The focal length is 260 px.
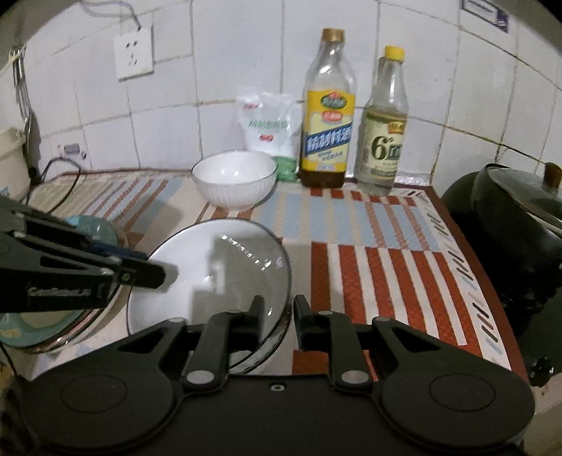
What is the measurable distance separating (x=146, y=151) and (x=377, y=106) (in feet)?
1.460

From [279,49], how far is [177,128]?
0.238 meters

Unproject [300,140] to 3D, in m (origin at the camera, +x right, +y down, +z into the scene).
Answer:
(0.039, -0.169, 0.406)

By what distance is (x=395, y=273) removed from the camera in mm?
279

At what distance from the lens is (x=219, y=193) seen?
0.319m

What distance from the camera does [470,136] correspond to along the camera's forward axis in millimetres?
372

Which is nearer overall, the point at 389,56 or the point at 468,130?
the point at 389,56

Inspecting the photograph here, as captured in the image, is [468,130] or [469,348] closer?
[469,348]

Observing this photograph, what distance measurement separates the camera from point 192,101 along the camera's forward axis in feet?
1.330

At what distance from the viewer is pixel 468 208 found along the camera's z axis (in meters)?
0.365

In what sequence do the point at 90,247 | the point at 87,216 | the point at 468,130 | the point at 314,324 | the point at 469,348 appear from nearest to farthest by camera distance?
the point at 314,324 < the point at 90,247 < the point at 469,348 < the point at 87,216 < the point at 468,130

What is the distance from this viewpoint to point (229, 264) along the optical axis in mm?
182

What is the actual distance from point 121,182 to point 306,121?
0.369 metres

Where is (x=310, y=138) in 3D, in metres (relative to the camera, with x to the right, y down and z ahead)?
(0.052, -0.158, 0.372)

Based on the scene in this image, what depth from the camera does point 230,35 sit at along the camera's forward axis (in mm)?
324

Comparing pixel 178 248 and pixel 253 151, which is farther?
pixel 253 151

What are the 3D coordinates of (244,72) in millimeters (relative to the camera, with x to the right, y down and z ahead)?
(-54, -284, 368)

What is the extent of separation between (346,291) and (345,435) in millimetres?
227

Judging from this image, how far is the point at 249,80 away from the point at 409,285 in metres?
0.390

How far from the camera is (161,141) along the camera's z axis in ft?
1.507

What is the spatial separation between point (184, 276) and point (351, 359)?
0.486 ft

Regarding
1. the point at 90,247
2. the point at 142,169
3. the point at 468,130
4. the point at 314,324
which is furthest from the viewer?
the point at 142,169

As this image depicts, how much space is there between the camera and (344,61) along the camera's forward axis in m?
0.305
